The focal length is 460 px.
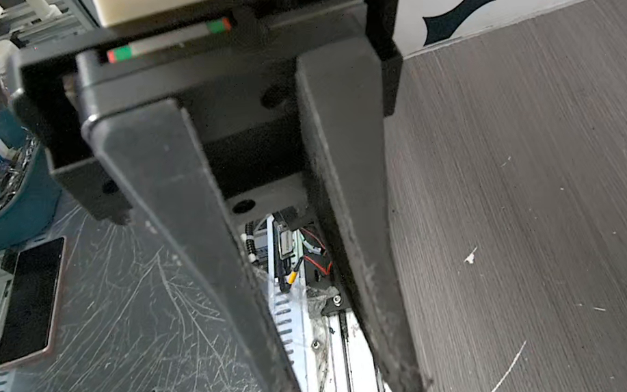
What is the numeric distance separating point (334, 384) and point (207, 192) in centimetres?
39.4

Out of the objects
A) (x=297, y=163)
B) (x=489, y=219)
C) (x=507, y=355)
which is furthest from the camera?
(x=489, y=219)

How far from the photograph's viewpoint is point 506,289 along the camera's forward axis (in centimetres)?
45.0

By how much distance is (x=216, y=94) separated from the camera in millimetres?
118

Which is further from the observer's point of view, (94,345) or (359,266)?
(94,345)

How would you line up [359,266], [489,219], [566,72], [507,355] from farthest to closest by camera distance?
[566,72] > [489,219] > [507,355] > [359,266]

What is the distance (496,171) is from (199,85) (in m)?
0.480

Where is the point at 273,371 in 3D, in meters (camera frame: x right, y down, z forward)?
(-0.008, 0.035, 0.098)

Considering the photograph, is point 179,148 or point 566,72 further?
point 566,72

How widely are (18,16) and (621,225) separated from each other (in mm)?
1245

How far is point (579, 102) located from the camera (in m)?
0.540

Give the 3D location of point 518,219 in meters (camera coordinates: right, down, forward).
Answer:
(0.226, 0.026, 0.485)

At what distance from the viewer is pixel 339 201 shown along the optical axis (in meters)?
0.110

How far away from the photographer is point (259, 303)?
10.2 centimetres

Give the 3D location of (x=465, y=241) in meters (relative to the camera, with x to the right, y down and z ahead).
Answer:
(0.168, 0.048, 0.493)

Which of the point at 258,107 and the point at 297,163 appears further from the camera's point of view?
the point at 297,163

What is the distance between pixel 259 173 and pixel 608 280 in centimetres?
41.5

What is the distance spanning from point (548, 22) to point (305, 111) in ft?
2.092

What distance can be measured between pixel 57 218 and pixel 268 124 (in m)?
0.685

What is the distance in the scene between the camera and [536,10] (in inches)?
28.08

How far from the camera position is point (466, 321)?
44.6 centimetres

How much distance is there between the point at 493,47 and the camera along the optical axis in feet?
2.078

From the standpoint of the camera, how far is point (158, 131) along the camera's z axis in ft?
0.359
